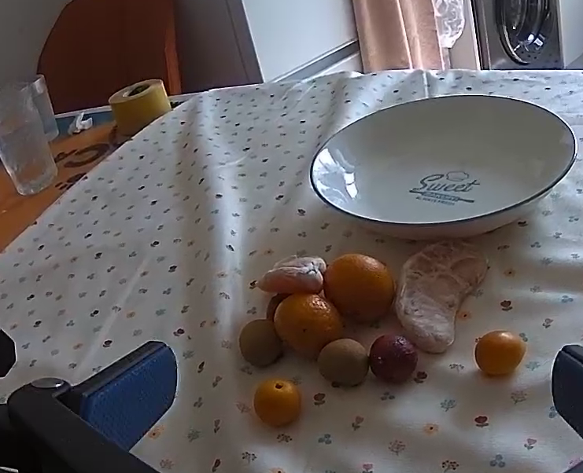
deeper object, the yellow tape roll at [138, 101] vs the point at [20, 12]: The point at [20, 12].
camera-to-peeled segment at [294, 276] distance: 1.1 ft.
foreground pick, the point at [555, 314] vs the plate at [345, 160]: The point at [555, 314].
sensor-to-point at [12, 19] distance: 4.3 ft.
